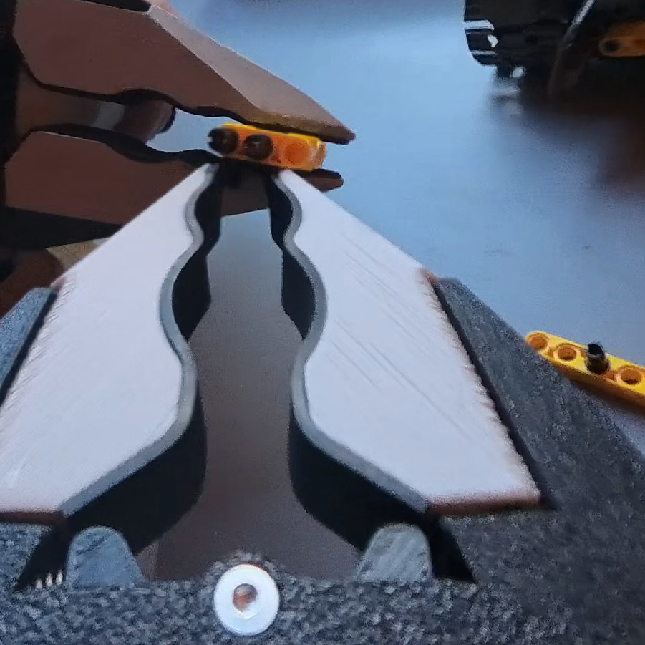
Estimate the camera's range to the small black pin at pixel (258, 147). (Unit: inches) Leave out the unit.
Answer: 5.4
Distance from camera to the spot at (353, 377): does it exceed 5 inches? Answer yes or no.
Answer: no
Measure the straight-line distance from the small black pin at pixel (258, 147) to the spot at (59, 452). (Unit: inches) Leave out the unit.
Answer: 3.7
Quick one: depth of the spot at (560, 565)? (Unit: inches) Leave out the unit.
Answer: 2.6
